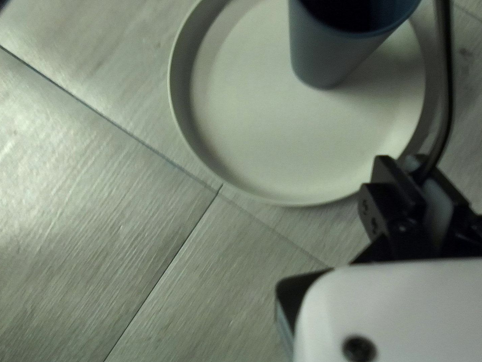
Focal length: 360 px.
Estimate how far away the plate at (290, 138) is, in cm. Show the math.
Actual span ≈ 24.4 cm
Opposite edges: (168, 82), (416, 125)
Apparent span = √((416 − 168)² + (125 − 82)²) = 252 px
Depth = focal length × actual span ÷ apparent span = 360 × 24.4 ÷ 252 = 34.9 cm
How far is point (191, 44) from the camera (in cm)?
37.1
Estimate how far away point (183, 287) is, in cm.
36.5
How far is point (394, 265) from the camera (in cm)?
8.4
